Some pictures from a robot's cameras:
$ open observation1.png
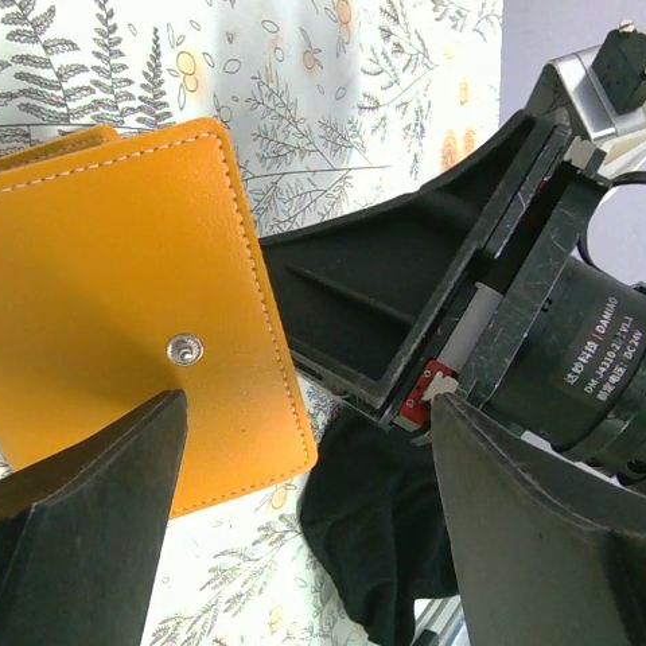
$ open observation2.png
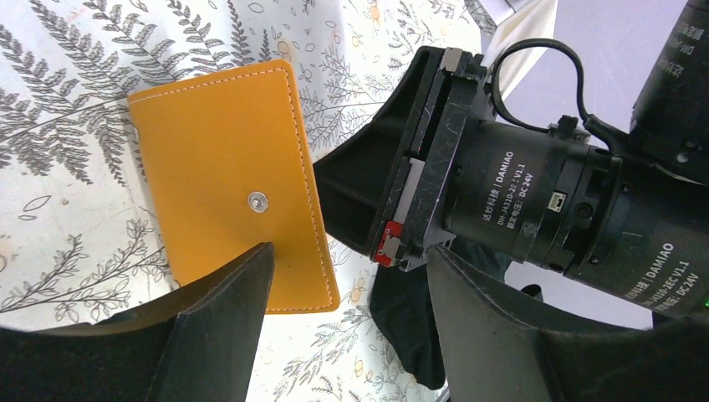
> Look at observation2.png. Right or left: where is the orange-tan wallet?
Left
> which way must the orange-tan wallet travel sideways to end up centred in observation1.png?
Right
